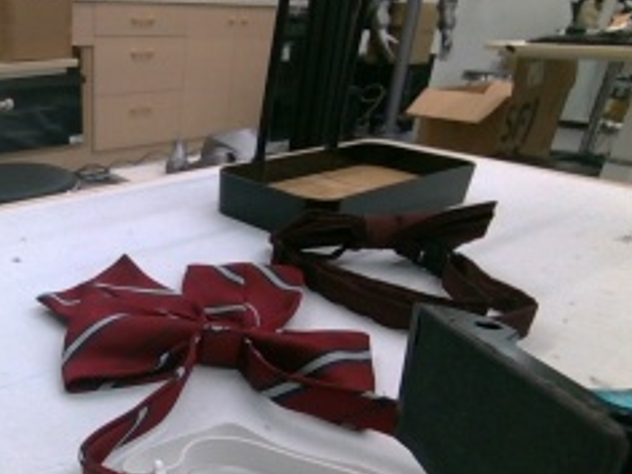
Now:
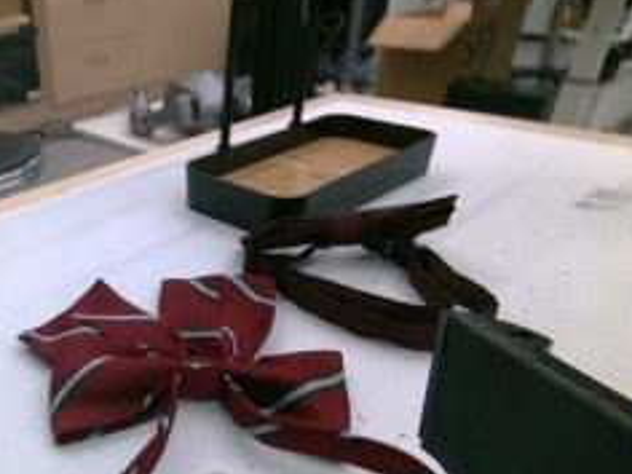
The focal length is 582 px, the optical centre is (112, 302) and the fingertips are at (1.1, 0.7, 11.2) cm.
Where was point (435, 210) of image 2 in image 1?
[472, 215]
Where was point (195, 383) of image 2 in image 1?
[214, 347]
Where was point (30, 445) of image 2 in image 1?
[38, 390]
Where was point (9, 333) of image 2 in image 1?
[28, 296]
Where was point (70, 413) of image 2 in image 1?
[83, 362]
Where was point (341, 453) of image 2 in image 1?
[364, 417]
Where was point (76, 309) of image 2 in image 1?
[98, 280]
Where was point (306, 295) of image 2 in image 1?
[334, 285]
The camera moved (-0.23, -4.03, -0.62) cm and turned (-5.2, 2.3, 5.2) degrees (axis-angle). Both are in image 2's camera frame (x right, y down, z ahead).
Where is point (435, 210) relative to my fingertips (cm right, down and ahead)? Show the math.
Match in image 1: (472, 215)
Lens distortion: small
Without the rotation = (472, 215) rotated by (5.2, -2.3, -5.2) degrees = (436, 131)
Disparity in y = 131 - 210 = -79 px
Pixels from centre = 131 - 302 = -171 px
Depth = (focal length * move down - pixels from centre * move ahead) / disparity = (582 * (-4.03) - (-171) * (-0.62)) / (-79) = (-2345.46 - 106.02) / (-79) = -2451.48 / (-79) = 31.0 cm
Right of the camera ~ 17.3 cm
Down from the camera ~ -5.0 cm
From the fingertips = (right, down, depth) - fingertips = (17.3, -5.0, 31.0) - (1.1, 0.7, 11.2) = (16.2, -5.7, 19.8) cm
If I closed now, would that point be between the fingertips? no
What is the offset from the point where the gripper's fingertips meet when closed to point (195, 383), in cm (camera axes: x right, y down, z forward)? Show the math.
Match in image 1: (214, 347)
Lens distortion: small
Without the rotation = (214, 347) rotated by (5.2, -2.3, -5.2) degrees = (191, 286)
Disparity in y = 286 - 383 = -97 px
Pixels from centre = 286 - 302 = -16 px
Depth = (focal length * move down - pixels from centre * move ahead) / disparity = (582 * (-4.03) - (-16) * (-0.62)) / (-97) = (-2345.46 - 9.92) / (-97) = -2355.38 / (-97) = 24.3 cm
Right of the camera = (x - centre x) * depth / focal length = (195 - 112) * 24.3 / 582 = 3.5 cm
Down from the camera = (y - centre y) * depth / focal length = (383 - 302) * 24.3 / 582 = 3.4 cm
From the fingertips = (right, down, depth) - fingertips = (3.5, 3.4, 24.3) - (1.1, 0.7, 11.2) = (2.4, 2.7, 13.1) cm
If I closed now, would that point be between the fingertips? no
